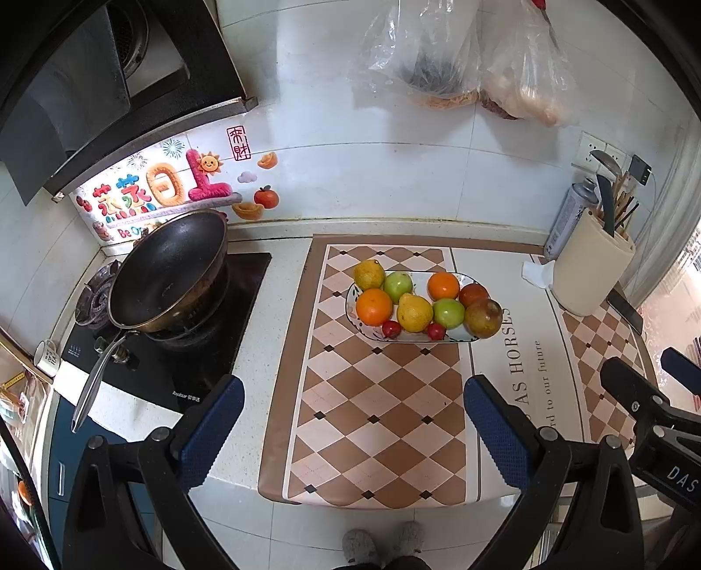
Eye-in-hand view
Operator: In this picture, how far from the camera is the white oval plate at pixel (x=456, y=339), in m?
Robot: 0.432 metres
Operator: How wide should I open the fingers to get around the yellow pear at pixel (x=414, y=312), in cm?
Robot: 6.1 centimetres
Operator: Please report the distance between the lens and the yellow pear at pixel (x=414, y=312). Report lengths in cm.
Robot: 41.9 centimetres
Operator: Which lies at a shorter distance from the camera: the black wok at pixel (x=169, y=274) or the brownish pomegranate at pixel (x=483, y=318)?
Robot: the brownish pomegranate
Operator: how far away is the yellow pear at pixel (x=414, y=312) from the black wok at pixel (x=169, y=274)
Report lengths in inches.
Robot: 21.0 inches
